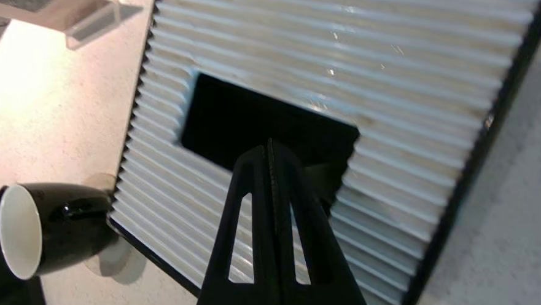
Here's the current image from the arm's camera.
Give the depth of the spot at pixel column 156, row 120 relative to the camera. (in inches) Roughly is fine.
Its depth is about 6 inches.
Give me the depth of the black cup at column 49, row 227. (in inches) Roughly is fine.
I'd say 13 inches.
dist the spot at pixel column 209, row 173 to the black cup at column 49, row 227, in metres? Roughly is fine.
My estimate is 0.26 metres.
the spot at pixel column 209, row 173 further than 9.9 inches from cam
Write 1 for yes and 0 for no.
0
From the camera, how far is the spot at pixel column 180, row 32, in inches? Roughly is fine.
I'd say 6 inches.
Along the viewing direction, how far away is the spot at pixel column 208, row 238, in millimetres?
Around 147 millimetres.
